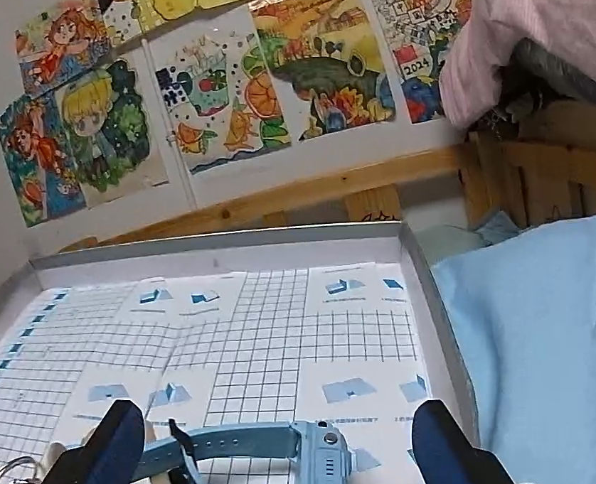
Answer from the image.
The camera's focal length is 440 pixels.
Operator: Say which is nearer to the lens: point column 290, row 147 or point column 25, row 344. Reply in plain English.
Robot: Looking at point column 290, row 147 and point column 25, row 344, the camera sits closer to point column 25, row 344.
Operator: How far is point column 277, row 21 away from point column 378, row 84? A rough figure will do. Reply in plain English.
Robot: distance from point column 277, row 21 to point column 378, row 84 is roughly 28 cm
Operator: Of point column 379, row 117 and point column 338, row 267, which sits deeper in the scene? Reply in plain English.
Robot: Depth comparison of point column 379, row 117 and point column 338, row 267: the farther is point column 379, row 117.
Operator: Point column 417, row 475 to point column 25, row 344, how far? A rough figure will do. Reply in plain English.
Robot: The Euclidean distance from point column 417, row 475 to point column 25, row 344 measures 30 cm.
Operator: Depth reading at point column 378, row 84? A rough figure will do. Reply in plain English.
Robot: Relative to the camera, point column 378, row 84 sits at a depth of 96 cm.
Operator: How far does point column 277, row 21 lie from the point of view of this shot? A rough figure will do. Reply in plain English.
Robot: The camera sees point column 277, row 21 at a depth of 94 cm.
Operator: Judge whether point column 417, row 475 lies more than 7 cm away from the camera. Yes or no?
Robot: Yes.
